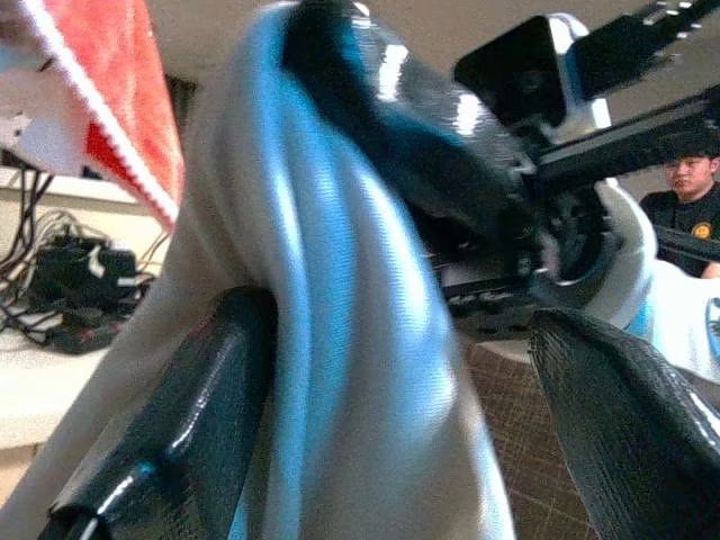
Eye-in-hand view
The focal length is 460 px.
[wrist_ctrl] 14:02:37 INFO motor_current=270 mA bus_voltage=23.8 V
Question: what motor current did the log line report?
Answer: 270 mA

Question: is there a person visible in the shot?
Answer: Yes, someone in a dark shirt is at the right edge.

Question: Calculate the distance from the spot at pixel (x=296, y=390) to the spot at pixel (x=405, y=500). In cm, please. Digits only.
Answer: 2.9

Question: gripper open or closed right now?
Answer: open

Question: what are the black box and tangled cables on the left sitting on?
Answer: a white surface

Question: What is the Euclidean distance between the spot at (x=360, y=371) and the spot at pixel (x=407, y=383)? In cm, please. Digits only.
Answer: 0.9

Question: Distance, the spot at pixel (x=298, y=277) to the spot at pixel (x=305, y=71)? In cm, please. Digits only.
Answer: 4.2

